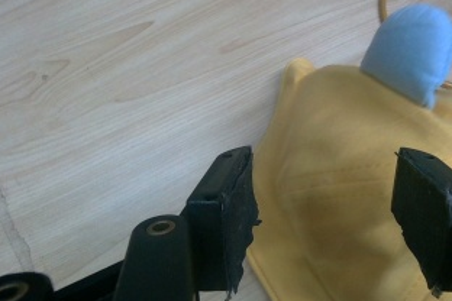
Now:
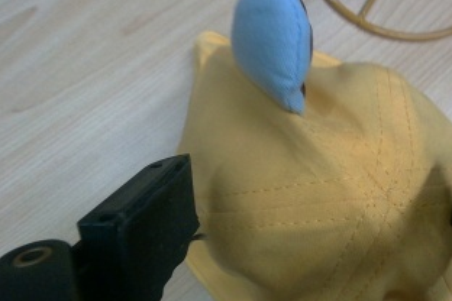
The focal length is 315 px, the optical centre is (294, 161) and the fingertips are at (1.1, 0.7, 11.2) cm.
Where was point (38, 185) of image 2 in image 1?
[122, 167]
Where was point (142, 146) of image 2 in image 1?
[222, 147]
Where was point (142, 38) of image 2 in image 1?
[236, 57]
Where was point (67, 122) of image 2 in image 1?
[160, 116]
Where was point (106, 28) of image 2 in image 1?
[207, 45]
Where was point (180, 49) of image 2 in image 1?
[266, 71]
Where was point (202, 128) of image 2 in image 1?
[318, 122]
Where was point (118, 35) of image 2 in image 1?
[216, 52]
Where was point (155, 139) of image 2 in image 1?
[235, 142]
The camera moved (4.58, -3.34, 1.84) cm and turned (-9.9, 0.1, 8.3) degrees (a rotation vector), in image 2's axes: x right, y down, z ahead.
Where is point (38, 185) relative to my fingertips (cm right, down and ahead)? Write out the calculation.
Match in image 1: (122, 167)
Lens distortion: small
Without the rotation = (122, 167) rotated by (9.9, -0.1, -8.3) degrees = (119, 138)
Disparity in x = 119 - 38 = 81 px
Pixels from centre = 119 - 294 = -175 px
Depth = (focal length * move right - pixels from centre * move ahead) / disparity = (315 * 4.58 - (-175) * 1.84) / 81 = (1442.7 - (-322)) / 81 = 1764.7 / 81 = 21.8 cm
Right of the camera ≈ -17.9 cm
Down from the camera ≈ 1.7 cm
Offset = (right, down, depth) - fingertips = (-17.9, 1.7, 21.8) - (1.1, 0.7, 11.2) = (-19.0, 1.0, 10.6) cm
Is that point where the fingertips would close? no
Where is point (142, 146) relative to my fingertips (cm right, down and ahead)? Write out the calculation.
Match in image 1: (222, 147)
Lens distortion: small
Without the rotation = (222, 147) rotated by (9.9, -0.1, -8.3) degrees = (215, 103)
Disparity in x = 215 - 142 = 73 px
Pixels from centre = 215 - 294 = -79 px
Depth = (focal length * move right - pixels from centre * move ahead) / disparity = (315 * 4.58 - (-79) * 1.84) / 73 = (1442.7 - (-145.36)) / 73 = 1588.06 / 73 = 21.8 cm
Right of the camera = (x - centre x) * depth / focal length = (142 - 294) * 21.8 / 315 = -10.5 cm
Down from the camera = (y - centre y) * depth / focal length = (146 - 161) * 21.8 / 315 = -1.0 cm
Offset = (right, down, depth) - fingertips = (-10.5, -1.0, 21.8) - (1.1, 0.7, 11.2) = (-11.6, -1.7, 10.6) cm
Is that point where the fingertips would close? no
